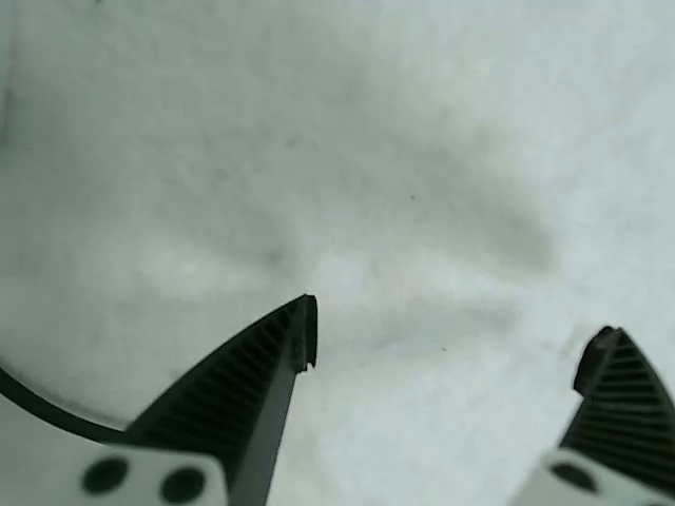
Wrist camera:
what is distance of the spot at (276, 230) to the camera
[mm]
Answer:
Its depth is about 132 mm.
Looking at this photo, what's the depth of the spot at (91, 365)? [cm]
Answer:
Looks like 15.5 cm.
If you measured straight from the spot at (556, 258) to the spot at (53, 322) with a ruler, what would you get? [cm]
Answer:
It comes to 14.9 cm.
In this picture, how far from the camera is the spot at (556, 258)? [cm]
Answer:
13.0 cm from the camera.
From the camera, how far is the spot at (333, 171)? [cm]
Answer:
It's 12.4 cm away.
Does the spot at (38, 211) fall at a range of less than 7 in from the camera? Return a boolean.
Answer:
true
